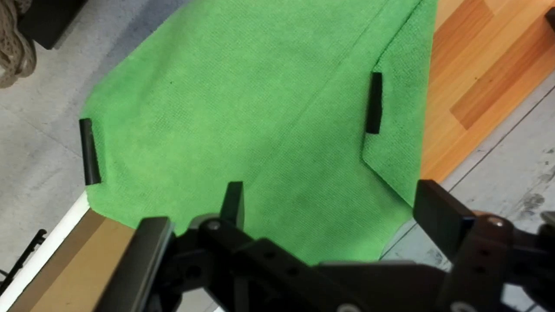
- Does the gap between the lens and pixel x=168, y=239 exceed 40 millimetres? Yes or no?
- yes
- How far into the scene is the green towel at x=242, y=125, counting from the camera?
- Roughly 249 millimetres from the viewpoint.
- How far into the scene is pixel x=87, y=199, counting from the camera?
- The camera is 244 millimetres from pixel x=87, y=199.
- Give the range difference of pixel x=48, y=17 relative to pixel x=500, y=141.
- Pixel x=48, y=17 is farther by 406 millimetres.
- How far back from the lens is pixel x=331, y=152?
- Close to 265 millimetres.
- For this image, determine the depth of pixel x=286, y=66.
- Looks like 239 millimetres.
